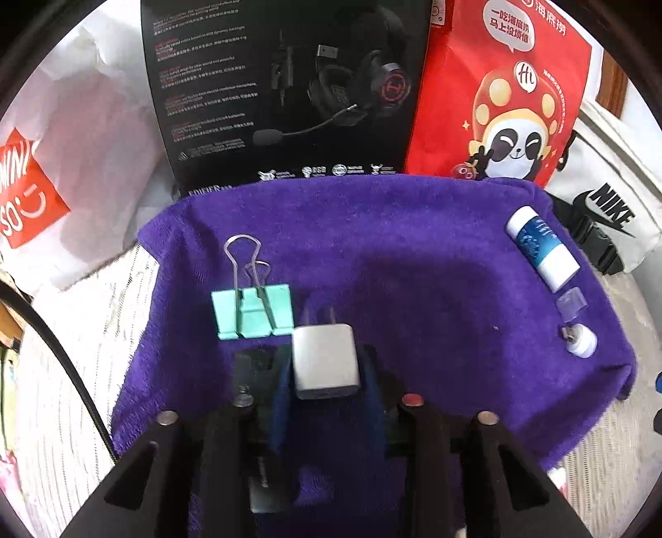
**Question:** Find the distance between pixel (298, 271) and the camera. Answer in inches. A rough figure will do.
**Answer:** roughly 6 in

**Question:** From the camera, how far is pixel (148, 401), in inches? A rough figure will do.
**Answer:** roughly 3 in

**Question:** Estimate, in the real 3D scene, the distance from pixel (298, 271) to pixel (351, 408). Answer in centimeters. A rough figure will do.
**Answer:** roughly 9 cm

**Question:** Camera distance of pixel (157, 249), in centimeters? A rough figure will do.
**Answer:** roughly 14 cm

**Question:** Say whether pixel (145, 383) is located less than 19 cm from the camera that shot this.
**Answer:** yes

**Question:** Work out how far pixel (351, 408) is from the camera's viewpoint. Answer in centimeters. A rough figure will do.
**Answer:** roughly 11 cm

